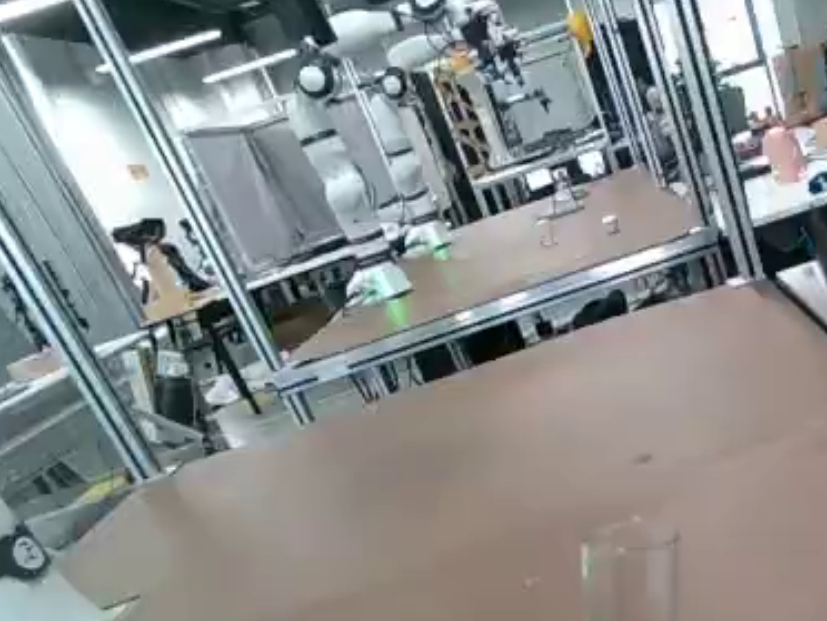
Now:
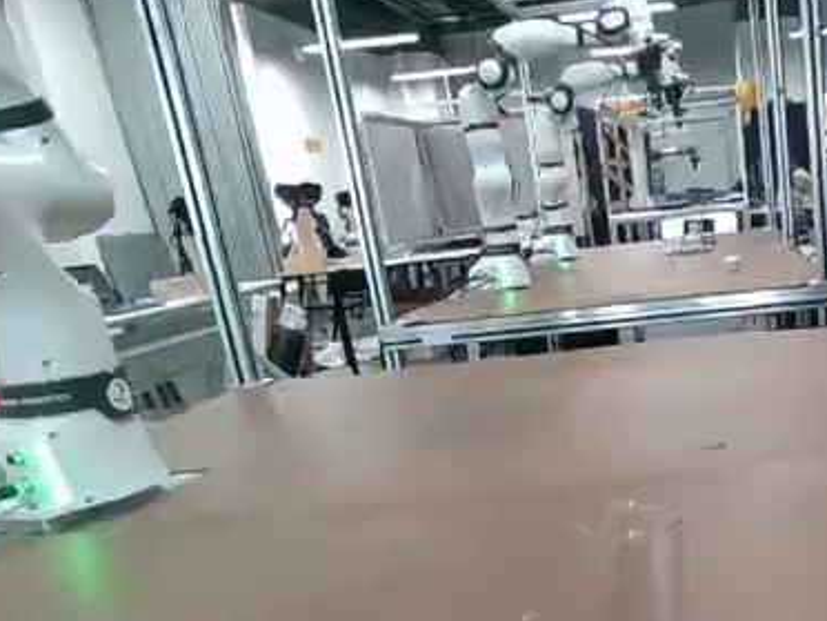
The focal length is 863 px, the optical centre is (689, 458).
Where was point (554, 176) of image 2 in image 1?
[407, 164]
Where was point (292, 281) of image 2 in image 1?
[160, 327]
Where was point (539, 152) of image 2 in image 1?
[384, 140]
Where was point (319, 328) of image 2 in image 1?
[201, 364]
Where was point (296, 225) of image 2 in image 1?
[148, 267]
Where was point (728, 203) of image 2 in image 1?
[588, 143]
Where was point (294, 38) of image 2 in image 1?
[83, 59]
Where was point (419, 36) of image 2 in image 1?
[220, 30]
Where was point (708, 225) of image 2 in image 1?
[574, 168]
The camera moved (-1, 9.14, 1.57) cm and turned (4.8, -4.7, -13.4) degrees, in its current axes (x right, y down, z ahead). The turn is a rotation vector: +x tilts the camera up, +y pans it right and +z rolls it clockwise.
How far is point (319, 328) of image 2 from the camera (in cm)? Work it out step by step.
Same point in image 1: (201, 364)
Lens distortion: small
With the camera's turn undone = (201, 364) rotated by (-4.8, 4.7, 13.4) degrees = (319, 342)
Parallax in y = 342 − 328 = 14 px
Pixels from centre = 342 − 458 = -116 px
Depth = (focal length × move down − pixels from centre × move ahead) / parallax = (863 × 9.14 − (-116) × 1.57) / 14 = (7887.82 − (-182.12)) / 14 = 8069.94 / 14 = 576.4 cm
